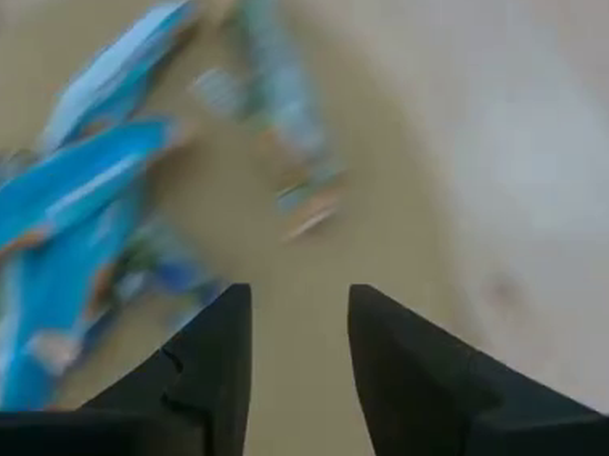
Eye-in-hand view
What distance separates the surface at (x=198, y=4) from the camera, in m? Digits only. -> 0.293
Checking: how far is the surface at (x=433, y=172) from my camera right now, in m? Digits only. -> 0.258
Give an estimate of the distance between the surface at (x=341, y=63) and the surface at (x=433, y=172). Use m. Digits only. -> 0.074
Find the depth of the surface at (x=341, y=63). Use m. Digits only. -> 0.272
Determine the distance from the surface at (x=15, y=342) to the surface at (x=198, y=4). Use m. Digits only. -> 0.212
